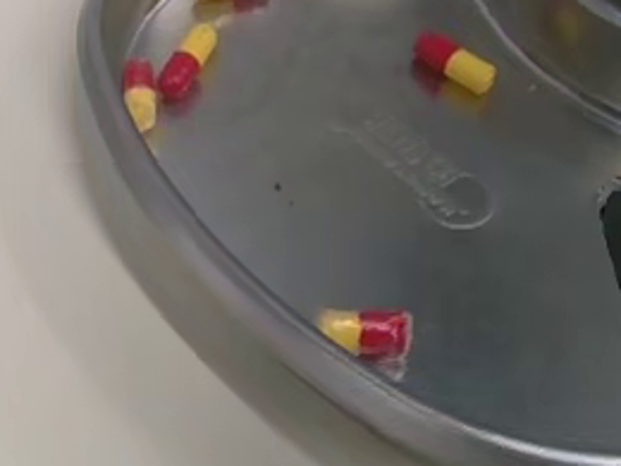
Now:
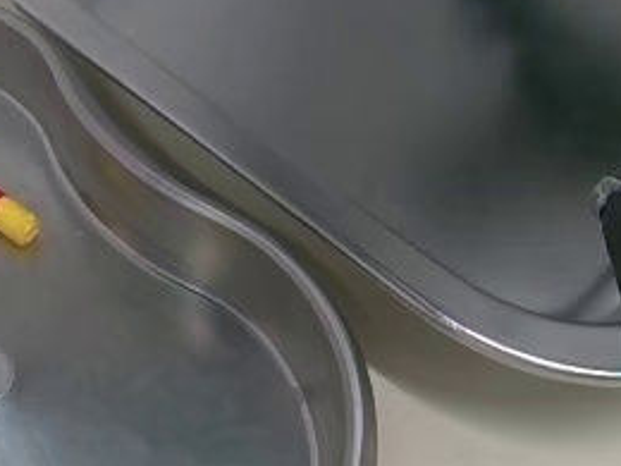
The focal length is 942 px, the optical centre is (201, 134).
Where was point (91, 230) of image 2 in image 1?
[544, 84]
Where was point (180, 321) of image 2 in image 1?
out of view
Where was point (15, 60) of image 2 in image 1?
out of view
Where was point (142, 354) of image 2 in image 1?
hidden
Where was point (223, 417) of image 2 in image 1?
out of view
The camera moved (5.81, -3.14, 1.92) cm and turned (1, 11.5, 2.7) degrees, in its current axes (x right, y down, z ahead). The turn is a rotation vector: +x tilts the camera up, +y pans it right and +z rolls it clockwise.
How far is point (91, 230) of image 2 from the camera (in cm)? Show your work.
Match in image 1: (544, 84)
Lens distortion: small
Corrected for the turn = (544, 84) rotated by (-1, -11.5, -2.7) degrees = (340, 92)
Parallax in x = 340 - 91 = 249 px
Pixels from centre = 340 - 201 = 139 px
Depth = (focal length * move right - pixels from centre * move ahead) / parallax = (942 * 5.81 - 139 * 1.92) / 249 = (5473.02 - 266.88) / 249 = 5206.14 / 249 = 20.9 cm
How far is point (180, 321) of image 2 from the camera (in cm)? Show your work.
Match in image 1: out of view, so can't triangulate
Estimated depth: about 19.1 cm
